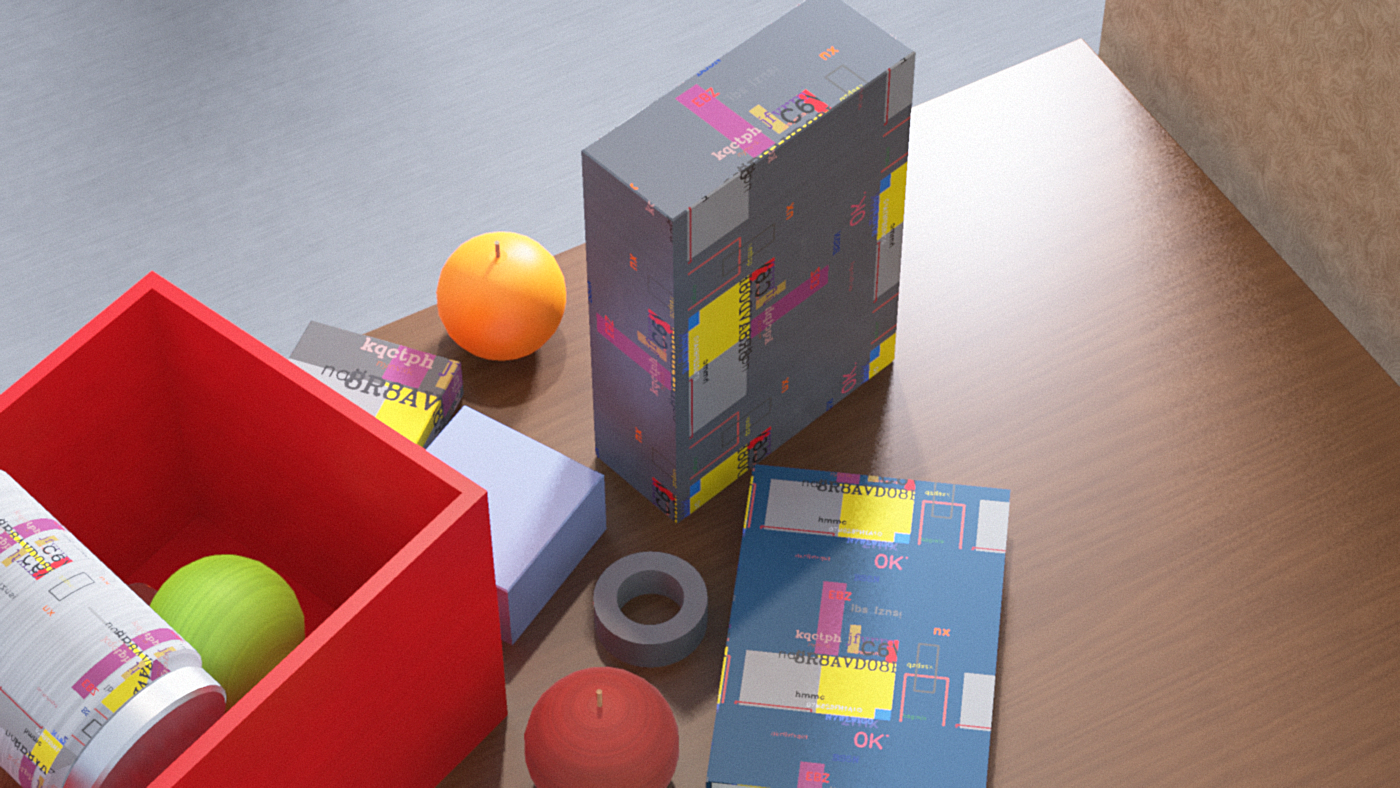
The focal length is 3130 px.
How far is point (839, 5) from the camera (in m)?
1.44
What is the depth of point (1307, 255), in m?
1.65
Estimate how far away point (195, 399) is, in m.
1.44
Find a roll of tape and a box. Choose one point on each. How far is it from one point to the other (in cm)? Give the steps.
Roll of tape: at (657, 637), depth: about 145.7 cm
Box: at (746, 251), depth: about 141.6 cm
Difference across the image: about 18.3 cm
Depth difference = 145.7 - 141.6 = 4.1 cm
Straight-line distance = sqrt(difference across the image^2 + depth difference^2) = sqrt(18.3^2 + 4.1^2) = 18.8 cm
